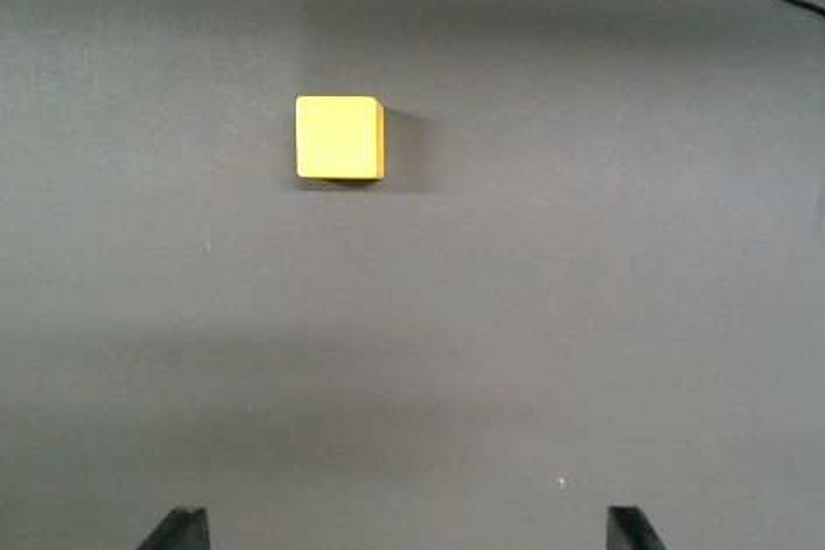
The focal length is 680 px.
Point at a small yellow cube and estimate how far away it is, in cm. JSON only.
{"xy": [338, 130], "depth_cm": 41.9}
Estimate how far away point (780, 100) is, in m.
0.46
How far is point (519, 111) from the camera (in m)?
0.47
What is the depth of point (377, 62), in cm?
46.3
